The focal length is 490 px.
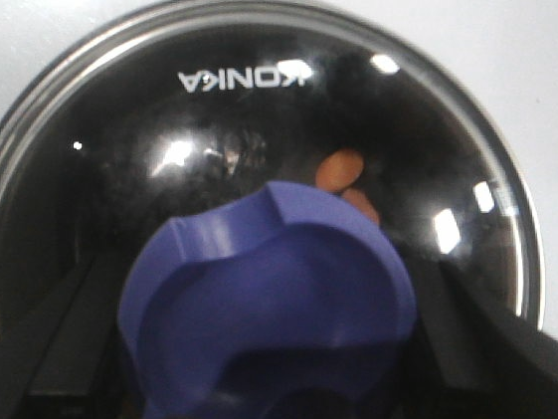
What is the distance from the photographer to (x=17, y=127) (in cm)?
14.4

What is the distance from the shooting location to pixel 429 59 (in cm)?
16.5

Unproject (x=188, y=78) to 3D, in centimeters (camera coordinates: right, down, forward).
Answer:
(-3.0, -4.3, 15.7)

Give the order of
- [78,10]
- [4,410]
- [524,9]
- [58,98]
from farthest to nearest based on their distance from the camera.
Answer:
1. [524,9]
2. [78,10]
3. [58,98]
4. [4,410]

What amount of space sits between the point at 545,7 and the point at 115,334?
25.5cm

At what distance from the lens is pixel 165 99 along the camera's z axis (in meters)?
0.159

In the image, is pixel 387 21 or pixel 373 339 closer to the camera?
pixel 373 339

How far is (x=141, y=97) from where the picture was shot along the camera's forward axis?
156 millimetres

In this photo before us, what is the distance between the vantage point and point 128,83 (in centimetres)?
15.2

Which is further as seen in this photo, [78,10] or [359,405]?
[78,10]

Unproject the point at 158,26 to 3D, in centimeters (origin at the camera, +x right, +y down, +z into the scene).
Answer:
(-3.7, -5.7, 14.9)

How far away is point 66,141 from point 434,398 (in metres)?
0.125

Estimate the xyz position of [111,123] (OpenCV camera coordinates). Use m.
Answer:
(-0.054, -0.028, 0.157)

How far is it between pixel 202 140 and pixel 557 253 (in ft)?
0.648

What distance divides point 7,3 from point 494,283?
0.225 meters

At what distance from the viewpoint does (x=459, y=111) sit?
157 mm

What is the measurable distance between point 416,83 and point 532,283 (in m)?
0.072

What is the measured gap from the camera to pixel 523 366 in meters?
0.075

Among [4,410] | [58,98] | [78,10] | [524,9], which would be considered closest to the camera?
[4,410]

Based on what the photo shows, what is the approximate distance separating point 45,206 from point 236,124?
0.218ft

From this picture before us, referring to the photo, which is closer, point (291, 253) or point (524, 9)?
point (291, 253)

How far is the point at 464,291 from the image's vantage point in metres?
0.094

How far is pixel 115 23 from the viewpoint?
0.151 m
